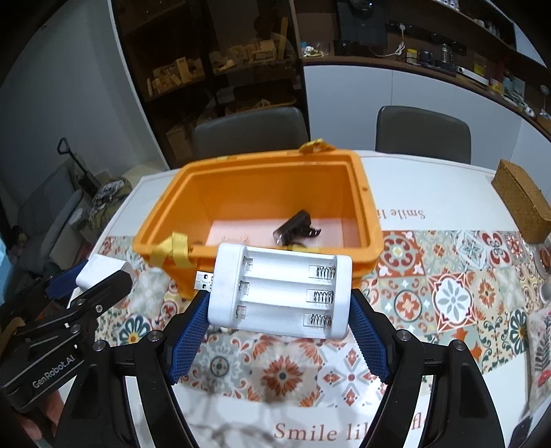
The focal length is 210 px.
From the image, the width of the white USB battery charger near (286, 293) is estimated at 4.5 cm.
Looking at the white USB battery charger near (286, 293) and the orange box, the one further back is the orange box.
